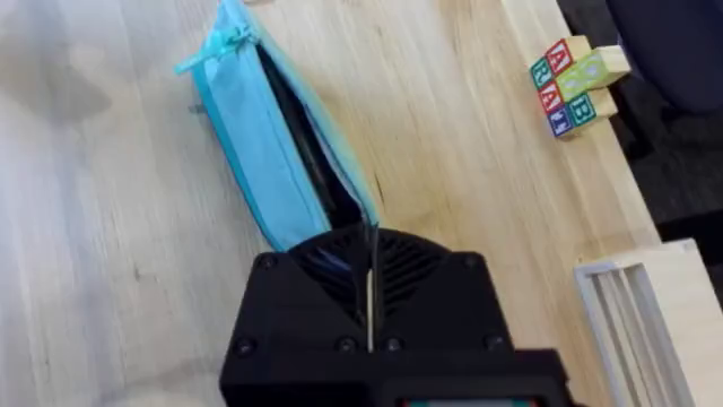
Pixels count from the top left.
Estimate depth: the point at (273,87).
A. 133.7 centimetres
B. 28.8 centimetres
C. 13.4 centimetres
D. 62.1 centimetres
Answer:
B
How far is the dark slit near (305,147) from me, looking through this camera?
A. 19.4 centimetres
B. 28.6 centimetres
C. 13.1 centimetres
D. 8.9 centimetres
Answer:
B
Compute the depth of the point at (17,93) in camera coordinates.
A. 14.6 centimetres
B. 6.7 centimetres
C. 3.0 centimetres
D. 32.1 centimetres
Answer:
D
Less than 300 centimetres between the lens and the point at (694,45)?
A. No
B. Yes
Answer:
B
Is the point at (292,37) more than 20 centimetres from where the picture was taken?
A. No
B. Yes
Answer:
B
